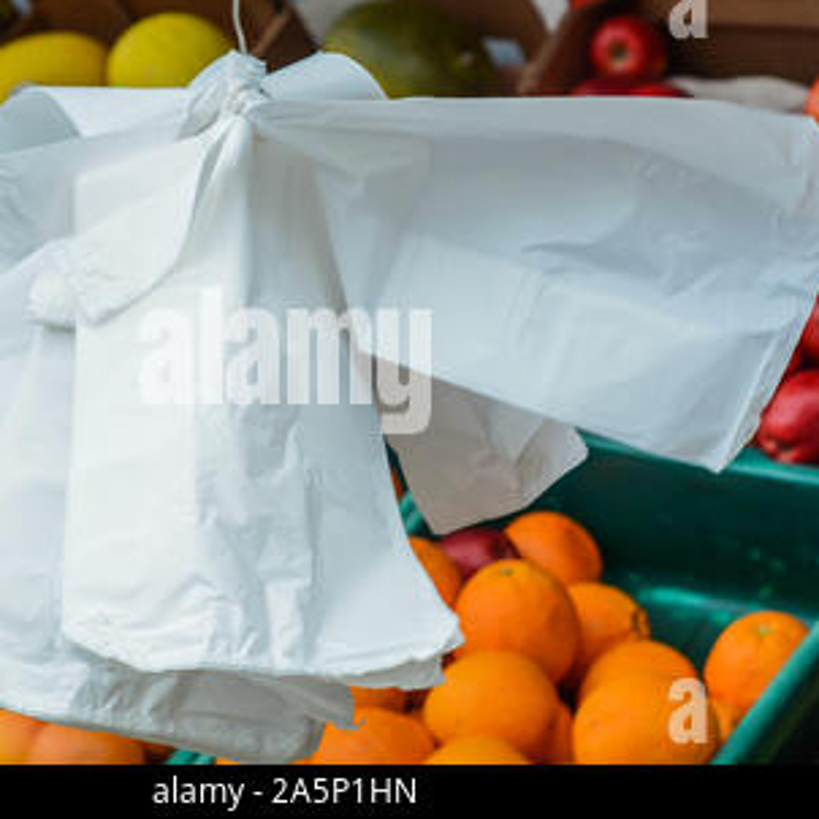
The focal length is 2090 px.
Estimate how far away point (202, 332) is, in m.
1.10
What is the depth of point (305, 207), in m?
1.15
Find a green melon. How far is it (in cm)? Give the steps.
Location: (413, 50)
Edges: (334, 25), (500, 82)
Size in pixels = √((500 − 334)² + (82 − 25)²) = 176 px
True size ≈ 16.3 cm
Depth = focal length × true size ÷ size in pixels = 2090 × 16.3 ÷ 176 = 193.6 cm
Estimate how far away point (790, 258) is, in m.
1.09
